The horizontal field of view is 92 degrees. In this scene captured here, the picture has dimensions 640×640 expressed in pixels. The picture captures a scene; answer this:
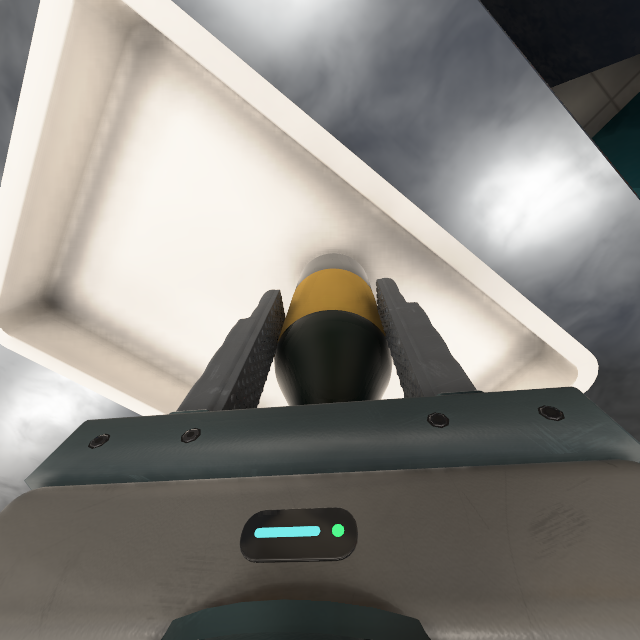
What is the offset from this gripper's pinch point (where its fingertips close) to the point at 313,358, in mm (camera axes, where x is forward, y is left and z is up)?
(-63, 10, -31)

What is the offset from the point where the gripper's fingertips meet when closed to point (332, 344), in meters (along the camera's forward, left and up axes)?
(-0.060, 0.000, -0.025)

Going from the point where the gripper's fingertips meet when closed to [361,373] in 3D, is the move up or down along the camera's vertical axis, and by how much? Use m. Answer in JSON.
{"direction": "down", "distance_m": 0.038}

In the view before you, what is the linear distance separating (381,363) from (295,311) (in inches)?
2.36

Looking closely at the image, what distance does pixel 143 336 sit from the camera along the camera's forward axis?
0.331 meters

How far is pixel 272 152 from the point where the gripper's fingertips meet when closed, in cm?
13.8

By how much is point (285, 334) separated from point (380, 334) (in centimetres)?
5.1

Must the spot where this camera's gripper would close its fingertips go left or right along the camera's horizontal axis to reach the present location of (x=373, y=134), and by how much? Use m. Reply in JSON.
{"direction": "right", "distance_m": 0.036}

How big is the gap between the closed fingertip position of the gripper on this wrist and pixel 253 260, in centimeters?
11.6

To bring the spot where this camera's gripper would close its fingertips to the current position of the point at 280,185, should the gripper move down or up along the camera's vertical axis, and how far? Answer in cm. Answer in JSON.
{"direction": "up", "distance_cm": 10.1}

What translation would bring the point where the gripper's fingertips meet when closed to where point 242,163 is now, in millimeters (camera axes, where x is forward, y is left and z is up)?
(46, 71, 116)

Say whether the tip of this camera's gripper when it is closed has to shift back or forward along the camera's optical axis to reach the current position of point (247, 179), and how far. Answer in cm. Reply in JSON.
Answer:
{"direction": "forward", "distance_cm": 5.1}

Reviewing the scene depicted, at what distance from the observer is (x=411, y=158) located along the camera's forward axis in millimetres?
252

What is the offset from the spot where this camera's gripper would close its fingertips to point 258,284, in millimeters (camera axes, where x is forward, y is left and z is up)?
(92, 67, 22)

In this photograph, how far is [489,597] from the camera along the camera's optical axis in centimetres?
4.0

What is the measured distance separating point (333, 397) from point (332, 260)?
150mm

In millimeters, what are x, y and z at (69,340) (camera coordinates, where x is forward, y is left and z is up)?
(303, 247, -20)

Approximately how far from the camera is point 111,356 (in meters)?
0.318

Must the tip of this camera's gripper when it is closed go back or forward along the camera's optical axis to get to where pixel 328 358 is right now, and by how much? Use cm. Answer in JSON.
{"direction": "back", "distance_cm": 6.5}

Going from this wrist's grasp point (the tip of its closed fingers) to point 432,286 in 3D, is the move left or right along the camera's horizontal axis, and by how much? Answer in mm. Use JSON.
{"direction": "right", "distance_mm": 101}
